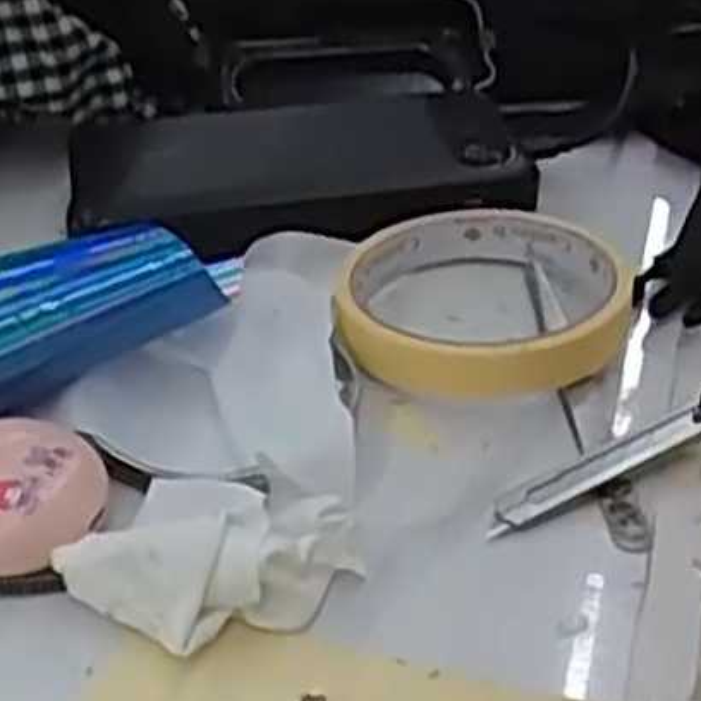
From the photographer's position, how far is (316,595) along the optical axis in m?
0.32

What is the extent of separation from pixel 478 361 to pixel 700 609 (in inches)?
3.62

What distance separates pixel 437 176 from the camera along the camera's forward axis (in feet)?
1.47

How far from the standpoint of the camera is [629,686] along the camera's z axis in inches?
12.10

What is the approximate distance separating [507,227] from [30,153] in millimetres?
178

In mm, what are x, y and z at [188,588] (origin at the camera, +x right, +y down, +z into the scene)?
(-38, 56, 309)

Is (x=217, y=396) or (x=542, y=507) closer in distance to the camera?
(x=542, y=507)

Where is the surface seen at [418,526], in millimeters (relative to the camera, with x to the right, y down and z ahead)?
(17, 46, 347)

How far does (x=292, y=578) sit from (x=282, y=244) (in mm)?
155

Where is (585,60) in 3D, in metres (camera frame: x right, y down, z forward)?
(0.094, -0.117, 0.552)

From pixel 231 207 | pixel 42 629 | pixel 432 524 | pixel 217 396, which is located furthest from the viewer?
pixel 231 207

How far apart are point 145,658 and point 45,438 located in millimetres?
67

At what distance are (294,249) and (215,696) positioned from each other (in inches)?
7.06

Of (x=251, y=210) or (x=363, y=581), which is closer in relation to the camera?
(x=363, y=581)

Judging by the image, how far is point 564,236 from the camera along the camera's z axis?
0.43m

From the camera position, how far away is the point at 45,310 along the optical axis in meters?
0.35

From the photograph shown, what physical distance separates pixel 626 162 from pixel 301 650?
0.27 metres

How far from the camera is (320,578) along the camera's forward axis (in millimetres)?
320

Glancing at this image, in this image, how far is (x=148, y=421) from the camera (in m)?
0.38

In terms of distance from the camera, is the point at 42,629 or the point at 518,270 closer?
the point at 42,629

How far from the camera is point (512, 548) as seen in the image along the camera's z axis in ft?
1.12

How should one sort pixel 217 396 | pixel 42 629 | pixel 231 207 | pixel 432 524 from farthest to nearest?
pixel 231 207
pixel 217 396
pixel 432 524
pixel 42 629

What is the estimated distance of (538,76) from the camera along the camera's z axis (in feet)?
1.81
